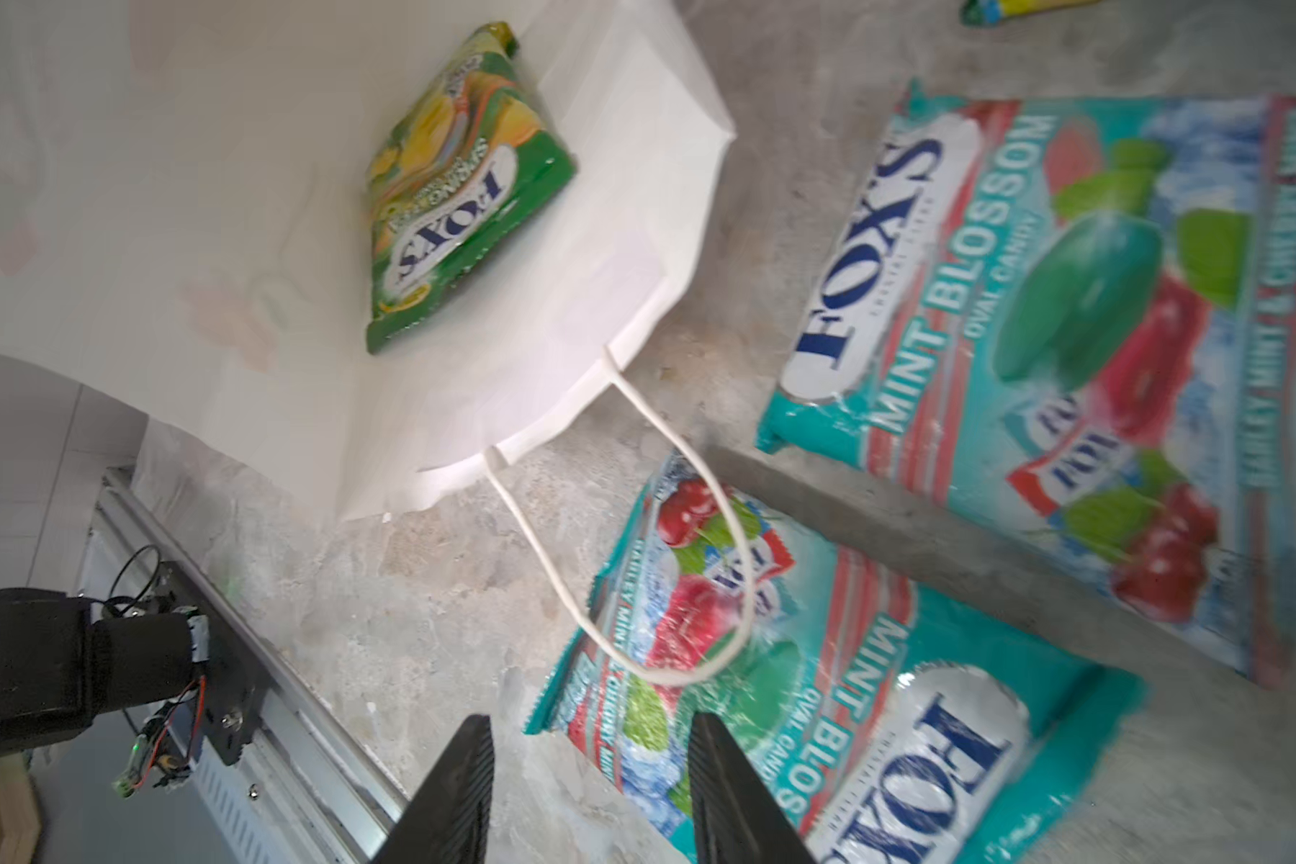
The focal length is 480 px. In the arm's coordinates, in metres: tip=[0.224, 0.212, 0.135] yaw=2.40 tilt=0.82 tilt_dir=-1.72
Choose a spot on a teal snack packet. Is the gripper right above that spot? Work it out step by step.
Teal snack packet: at (1047, 355)
Where the gripper would land: (675, 686)
Offset right in the picture ≈ 0.099 m
Offset up in the picture ≈ 0.085 m
Picture right, in the arm's axes = (cos(yaw), sin(yaw)) = (cos(2.40), sin(2.40)) = (-0.737, 0.675)
Picture up, in the arm's axes = (-sin(yaw), cos(yaw)) = (-0.675, -0.737)
Move = offset right * picture right + offset up * picture up = 0.099 * (-0.737, 0.675) + 0.085 * (-0.675, -0.737) = (-0.130, 0.004) m
Target = tip + move = (0.224, 0.212) + (-0.130, 0.004) = (0.094, 0.216) m
Length of the move = sqrt((-0.130)^2 + 0.004^2) = 0.130 m
Lined up (within 0.02 m)? 0.130 >= 0.02, so no
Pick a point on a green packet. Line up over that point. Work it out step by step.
Green packet: at (471, 163)
Where the gripper would land: (675, 686)
Offset right in the picture ≈ -0.113 m
Offset up in the picture ≈ 0.227 m
Picture right, in the arm's axes = (cos(yaw), sin(yaw)) = (cos(2.40), sin(2.40)) = (-0.737, 0.675)
Picture up, in the arm's axes = (-sin(yaw), cos(yaw)) = (-0.675, -0.737)
Move = offset right * picture right + offset up * picture up = -0.113 * (-0.737, 0.675) + 0.227 * (-0.675, -0.737) = (-0.070, -0.244) m
Target = tip + move = (0.224, 0.212) + (-0.070, -0.244) = (0.154, -0.032) m
Length of the move = sqrt((-0.070)^2 + (-0.244)^2) = 0.254 m
Lined up to begin with (within 0.02 m)? 0.254 >= 0.02, so no
